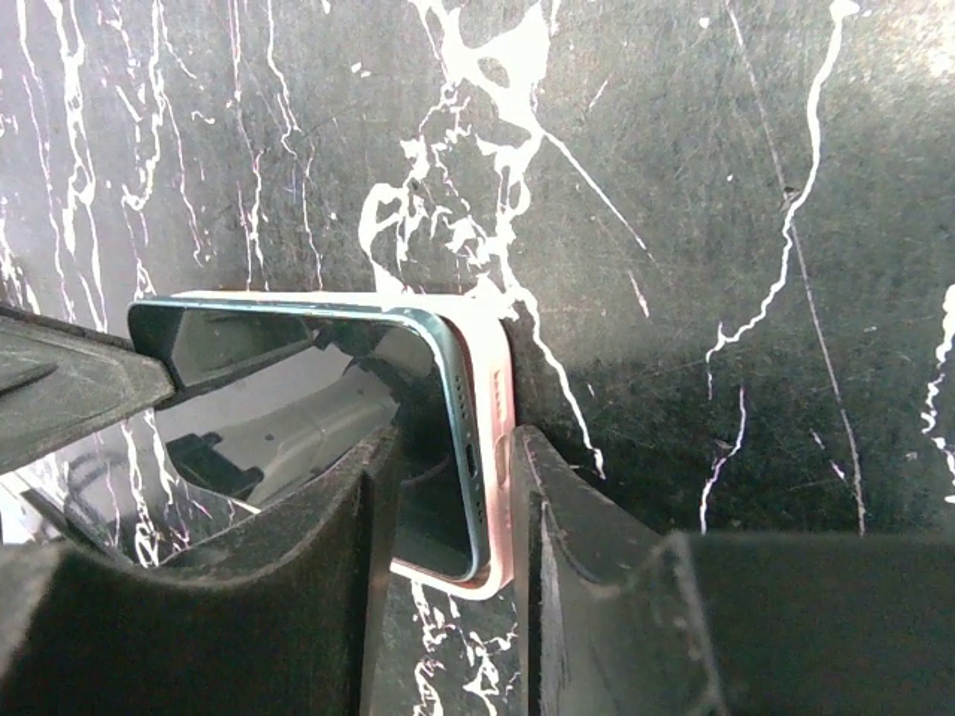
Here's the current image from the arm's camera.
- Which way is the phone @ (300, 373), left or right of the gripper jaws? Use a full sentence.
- In this image, the phone @ (300, 373) sits on the gripper's left.
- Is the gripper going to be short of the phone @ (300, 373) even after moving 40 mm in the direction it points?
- nope
